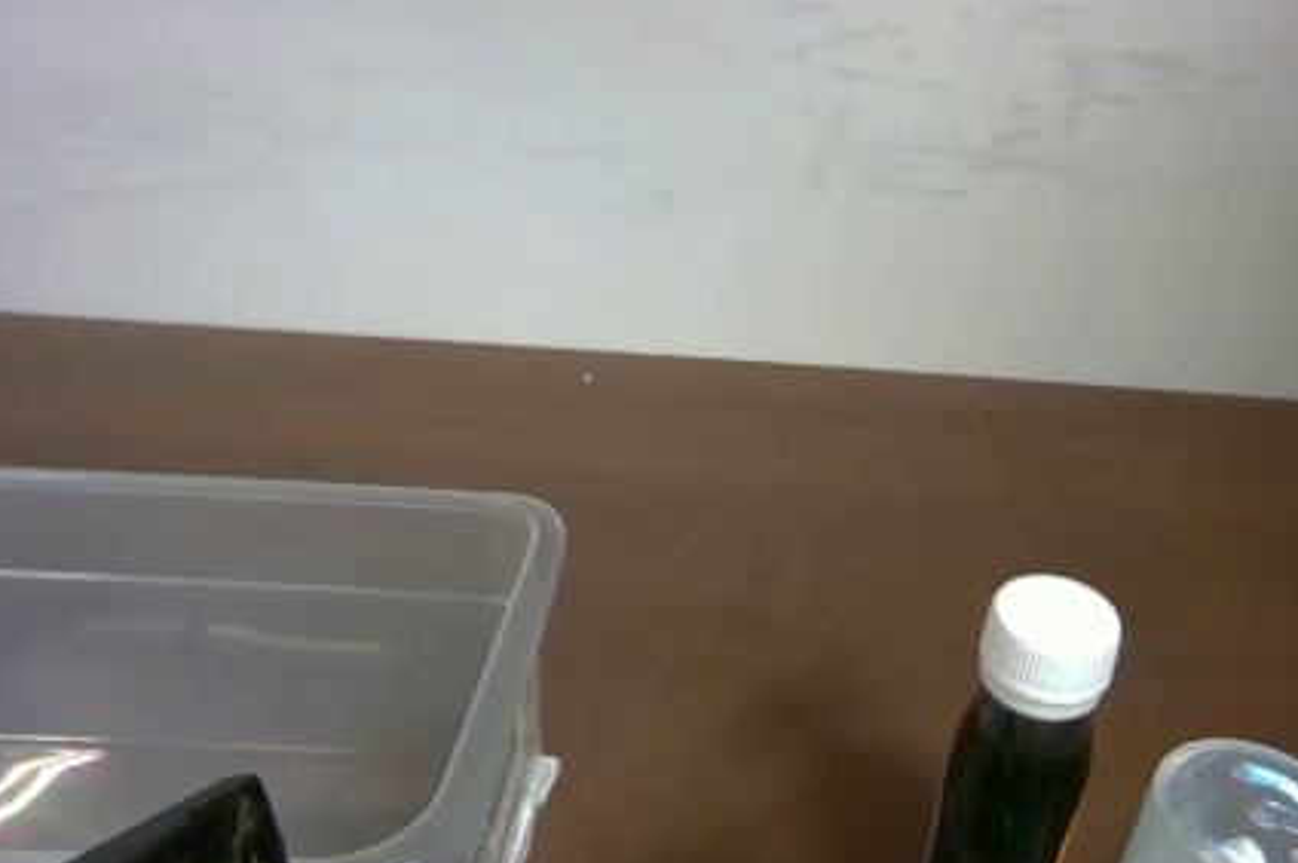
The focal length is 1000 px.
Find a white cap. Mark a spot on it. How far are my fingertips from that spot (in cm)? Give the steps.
Where the fingertips would meet: pixel (760, 832), depth ~ 9.5 cm
White cap: pixel (1054, 628), depth ~ 22.3 cm
Forward = object depth - fingertip depth = 22.3 - 9.5 = 12.8 cm
Right of the fingertips ~ 6.6 cm
Down from the fingertips ~ 0.1 cm
Distance = sqrt(forward**2 + right**2 + down**2) = sqrt(12.8**2 + 6.6**2 + 0.1**2) = 14.4 cm
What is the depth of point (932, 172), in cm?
57.0
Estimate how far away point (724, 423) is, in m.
0.554
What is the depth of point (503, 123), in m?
0.567
